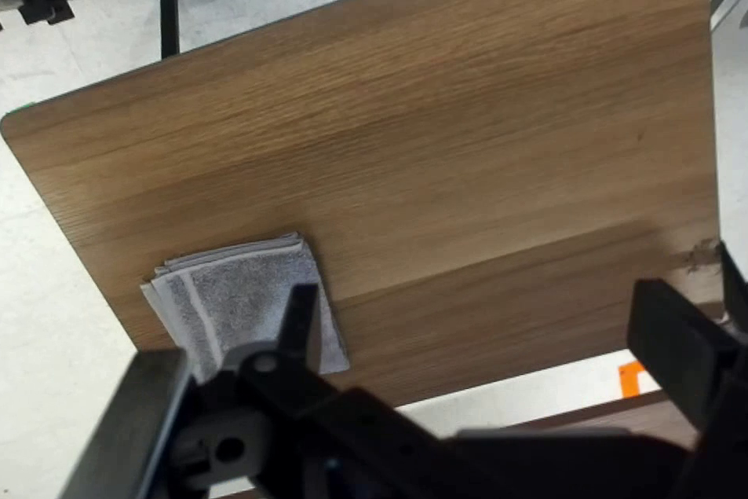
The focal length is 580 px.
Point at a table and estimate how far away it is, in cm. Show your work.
Location: (443, 153)
Edge pixels: (87, 269), (712, 110)
Size in the image = √((712 - 87)² + (269 - 110)²) = 645 px
Physical size ≈ 61.6 cm
Distance = focal length × physical size / size in the image = 580 × 61.6 / 645 = 55.4 cm
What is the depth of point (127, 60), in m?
1.13
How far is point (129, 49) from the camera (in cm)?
111.9
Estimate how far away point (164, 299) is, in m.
0.59
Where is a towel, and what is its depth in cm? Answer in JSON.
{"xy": [248, 294], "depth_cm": 58.4}
